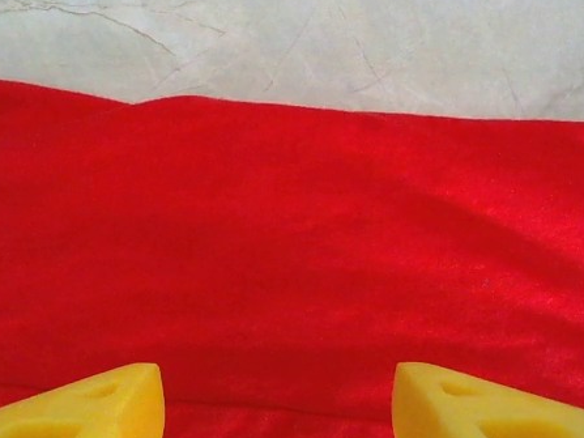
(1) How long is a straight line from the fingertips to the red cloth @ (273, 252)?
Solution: 67 millimetres
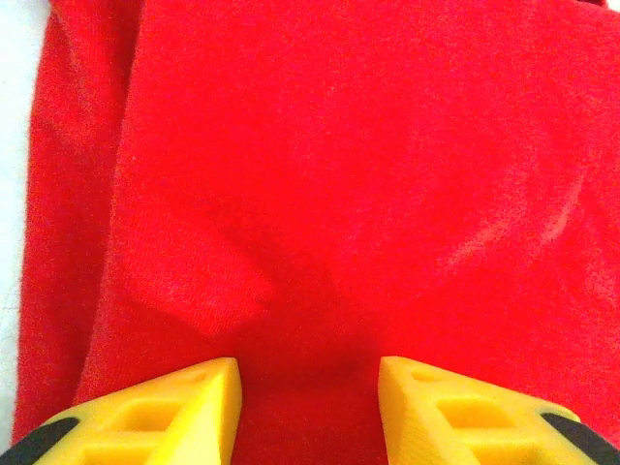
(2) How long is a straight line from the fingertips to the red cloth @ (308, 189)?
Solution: 48 millimetres
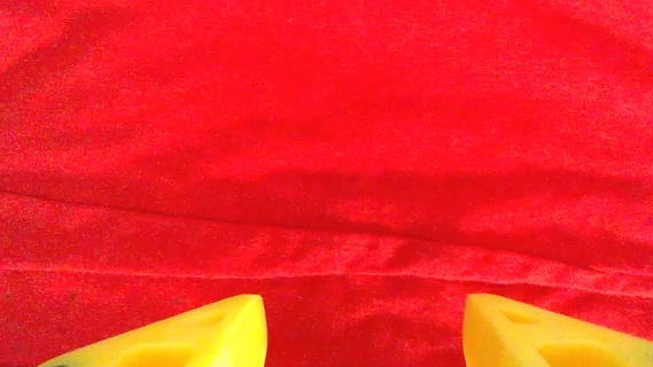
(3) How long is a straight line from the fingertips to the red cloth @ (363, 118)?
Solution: 60 millimetres
